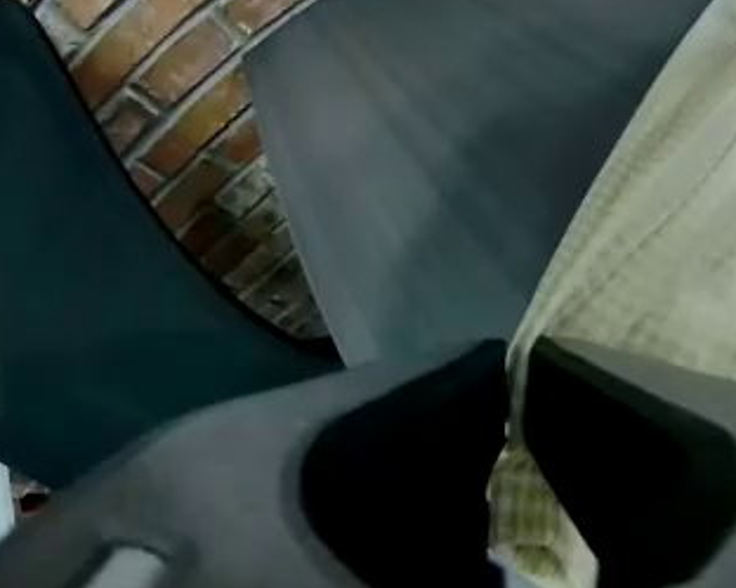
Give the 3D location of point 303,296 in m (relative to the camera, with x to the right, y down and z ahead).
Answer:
(-0.122, 0.006, 0.734)

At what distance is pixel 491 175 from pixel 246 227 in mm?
457

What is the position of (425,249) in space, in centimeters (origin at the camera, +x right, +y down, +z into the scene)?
(2.6, -2.0, 16.8)

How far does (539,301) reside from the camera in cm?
13.4

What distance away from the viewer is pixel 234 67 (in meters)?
0.35

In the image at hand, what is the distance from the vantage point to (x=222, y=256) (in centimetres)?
57.3

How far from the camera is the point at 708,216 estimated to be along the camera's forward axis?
0.10 m

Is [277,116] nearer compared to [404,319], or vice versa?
[404,319]

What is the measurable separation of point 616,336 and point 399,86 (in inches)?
7.60

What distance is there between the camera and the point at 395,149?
0.19 metres

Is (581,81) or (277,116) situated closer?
(581,81)

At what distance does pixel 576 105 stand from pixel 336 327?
0.539ft

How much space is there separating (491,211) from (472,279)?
3.3 cm

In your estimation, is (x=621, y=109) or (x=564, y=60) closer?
(x=621, y=109)

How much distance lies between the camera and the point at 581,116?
0.14 m

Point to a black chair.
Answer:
[48, 256]

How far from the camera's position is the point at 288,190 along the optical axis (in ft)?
0.76

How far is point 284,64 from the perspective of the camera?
0.951 feet
